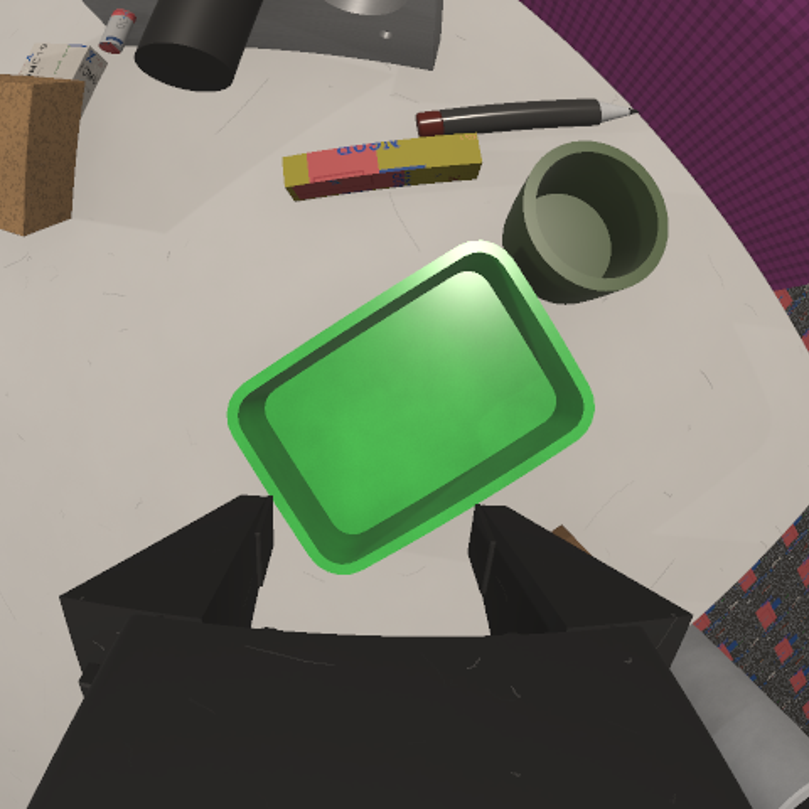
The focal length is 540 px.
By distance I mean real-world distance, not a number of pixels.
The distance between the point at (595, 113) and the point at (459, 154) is 7.9 centimetres.
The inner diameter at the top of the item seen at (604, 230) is 5.3 centimetres.
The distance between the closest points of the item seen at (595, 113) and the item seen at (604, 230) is 3.0 centimetres.
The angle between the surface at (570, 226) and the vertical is 90°.
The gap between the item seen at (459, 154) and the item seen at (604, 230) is 2.1 centimetres.
